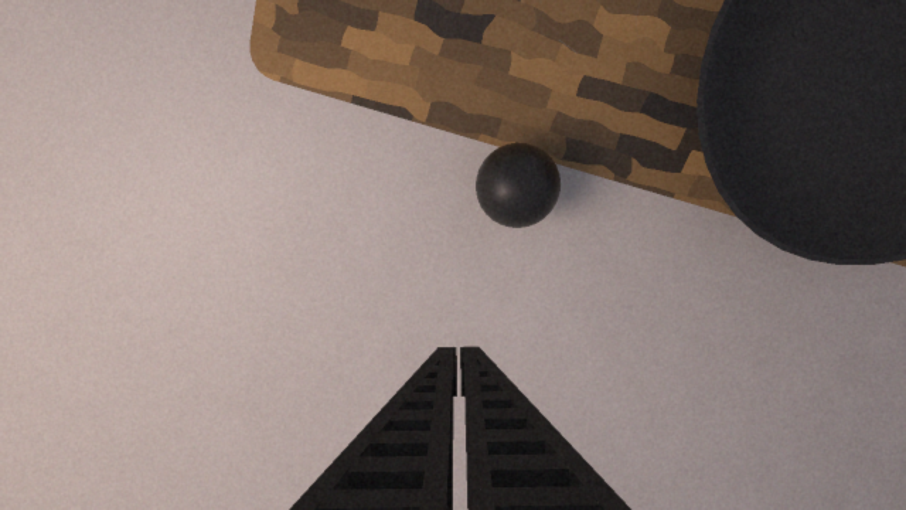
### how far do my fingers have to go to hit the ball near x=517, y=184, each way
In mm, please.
Estimate: 27 mm to the right, 36 mm up and 104 mm forward.

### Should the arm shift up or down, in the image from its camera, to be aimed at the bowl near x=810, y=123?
Up.

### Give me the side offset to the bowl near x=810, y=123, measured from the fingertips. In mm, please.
For the bowl near x=810, y=123: 180 mm to the right.

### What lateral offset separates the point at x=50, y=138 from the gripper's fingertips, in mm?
229 mm to the left, approximately.

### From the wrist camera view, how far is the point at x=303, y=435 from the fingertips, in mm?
229 mm, roughly.

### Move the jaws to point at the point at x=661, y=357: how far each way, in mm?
Just 123 mm to the right and 72 mm down.

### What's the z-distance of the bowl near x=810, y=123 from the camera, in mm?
Maybe 243 mm.

